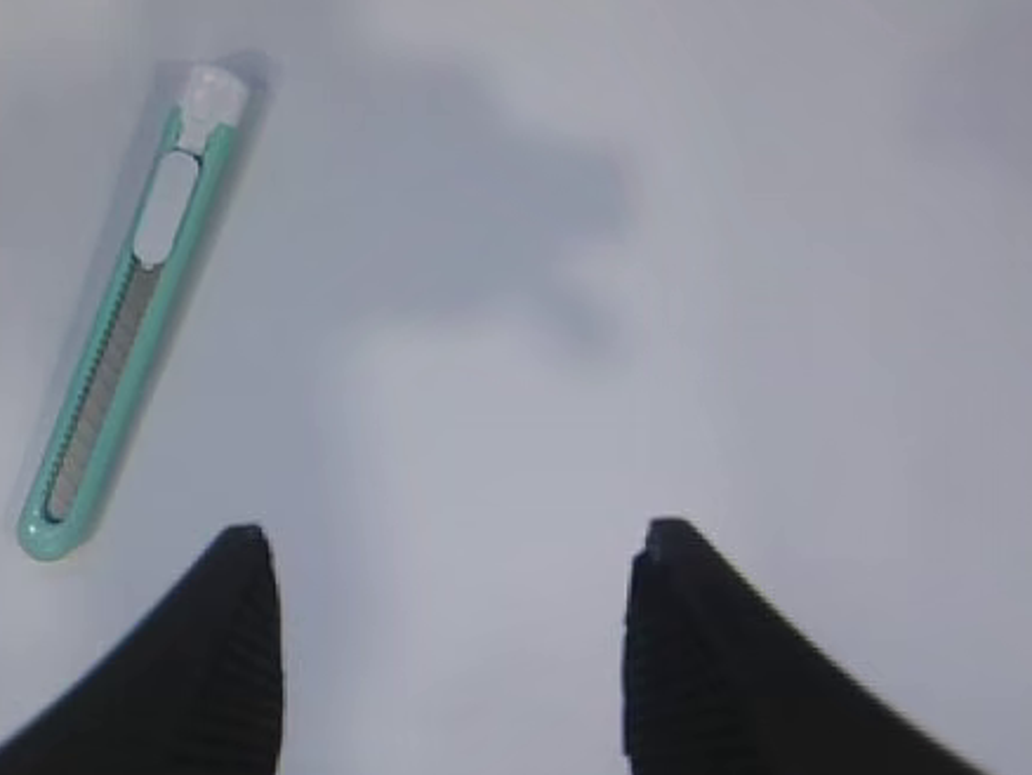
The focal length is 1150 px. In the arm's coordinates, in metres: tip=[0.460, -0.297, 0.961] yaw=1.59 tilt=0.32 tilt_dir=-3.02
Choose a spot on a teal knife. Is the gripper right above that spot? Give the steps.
Teal knife: at (137, 347)
Spot straight below the gripper: (458, 339)
Offset right in the image: about -0.079 m
Offset up in the image: about 0.000 m
Image right, in the arm's axes = (cos(yaw), sin(yaw)) = (cos(1.59), sin(1.59)) = (-0.019, 1.000)
Image up, in the arm's axes = (-sin(yaw), cos(yaw)) = (-1.000, -0.019)
Move = offset right * image right + offset up * image up = -0.079 * (-0.019, 1.000) + 0.000 * (-1.000, -0.019) = (0.002, -0.079) m
New position = tip + move = (0.460, -0.297) + (0.002, -0.079) = (0.462, -0.376) m
Distance to move = sqrt(0.002^2 + (-0.079)^2) = 0.079 m
Lined up (within 0.02 m)? 0.079 >= 0.02, so no
